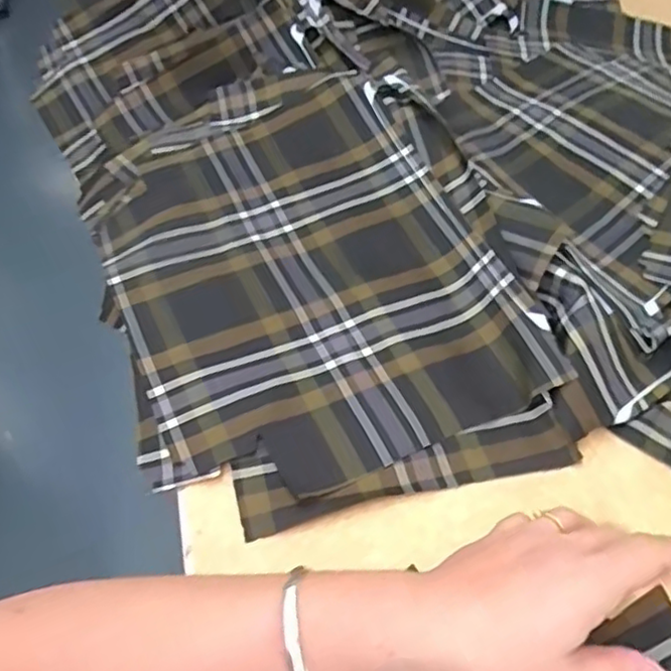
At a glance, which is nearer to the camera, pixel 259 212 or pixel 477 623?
pixel 477 623

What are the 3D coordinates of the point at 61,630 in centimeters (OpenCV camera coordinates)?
(-11.5, 12.4, 28.5)

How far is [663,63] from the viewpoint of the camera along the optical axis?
2.333ft

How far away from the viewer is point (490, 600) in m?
0.28

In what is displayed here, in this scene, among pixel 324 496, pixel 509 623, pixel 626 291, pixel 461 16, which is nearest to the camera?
pixel 509 623

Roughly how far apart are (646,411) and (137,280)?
382 millimetres

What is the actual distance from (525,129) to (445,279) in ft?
0.67

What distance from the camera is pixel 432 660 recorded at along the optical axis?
27.4 centimetres

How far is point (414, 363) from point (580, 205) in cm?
22.8

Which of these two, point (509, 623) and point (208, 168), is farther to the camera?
point (208, 168)

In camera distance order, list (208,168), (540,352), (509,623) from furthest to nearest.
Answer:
(208,168)
(540,352)
(509,623)

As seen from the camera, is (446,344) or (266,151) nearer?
(446,344)

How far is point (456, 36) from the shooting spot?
0.71 metres

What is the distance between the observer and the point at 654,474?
42.7 cm

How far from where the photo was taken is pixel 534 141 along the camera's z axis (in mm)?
603

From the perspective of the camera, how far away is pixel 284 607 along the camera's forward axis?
0.29 metres

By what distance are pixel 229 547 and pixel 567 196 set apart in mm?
406

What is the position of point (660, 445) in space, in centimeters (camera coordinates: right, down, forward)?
(21.8, 7.4, 43.7)

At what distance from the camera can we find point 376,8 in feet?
2.24

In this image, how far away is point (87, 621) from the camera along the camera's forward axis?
0.949ft

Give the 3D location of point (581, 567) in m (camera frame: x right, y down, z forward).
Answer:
(0.109, 0.102, 0.291)

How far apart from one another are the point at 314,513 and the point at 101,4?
599mm

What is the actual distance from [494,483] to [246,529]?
0.16m
